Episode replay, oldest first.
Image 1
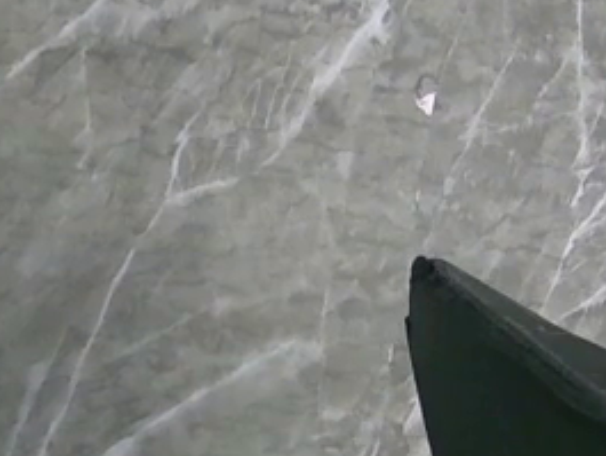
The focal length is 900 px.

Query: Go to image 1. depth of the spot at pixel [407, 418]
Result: around 0.386 m
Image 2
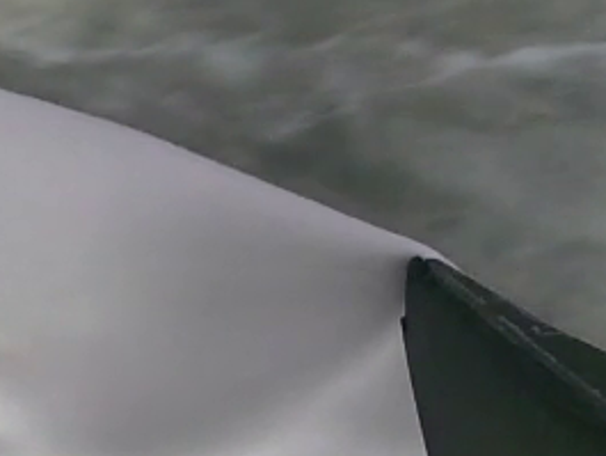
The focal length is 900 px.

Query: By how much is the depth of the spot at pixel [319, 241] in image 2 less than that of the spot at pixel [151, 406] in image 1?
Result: 0.166 m
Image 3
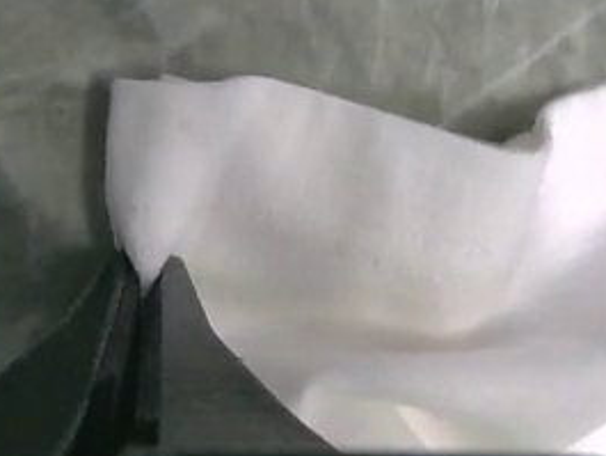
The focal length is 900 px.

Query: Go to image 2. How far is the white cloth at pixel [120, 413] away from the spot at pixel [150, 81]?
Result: around 0.062 m
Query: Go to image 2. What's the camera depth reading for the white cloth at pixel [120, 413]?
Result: around 0.163 m
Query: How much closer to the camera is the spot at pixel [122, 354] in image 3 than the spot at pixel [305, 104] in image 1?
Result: 0.242 m
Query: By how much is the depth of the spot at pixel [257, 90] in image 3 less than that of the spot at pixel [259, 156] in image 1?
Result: 0.187 m
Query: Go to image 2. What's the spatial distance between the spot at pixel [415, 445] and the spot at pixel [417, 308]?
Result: around 0.039 m
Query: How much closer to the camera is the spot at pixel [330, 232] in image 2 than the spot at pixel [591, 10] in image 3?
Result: 0.028 m
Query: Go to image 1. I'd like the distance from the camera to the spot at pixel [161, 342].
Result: around 0.322 m
